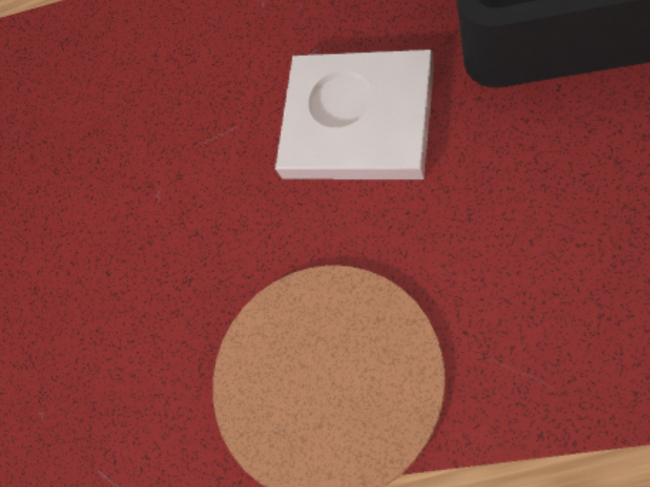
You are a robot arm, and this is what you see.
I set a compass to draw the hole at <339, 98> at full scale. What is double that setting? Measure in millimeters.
28 millimeters
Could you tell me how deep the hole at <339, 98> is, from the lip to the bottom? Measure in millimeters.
4 millimeters
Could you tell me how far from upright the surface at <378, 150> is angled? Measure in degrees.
90 deg
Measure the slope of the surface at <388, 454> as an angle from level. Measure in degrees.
0 deg
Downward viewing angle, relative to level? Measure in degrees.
64 deg
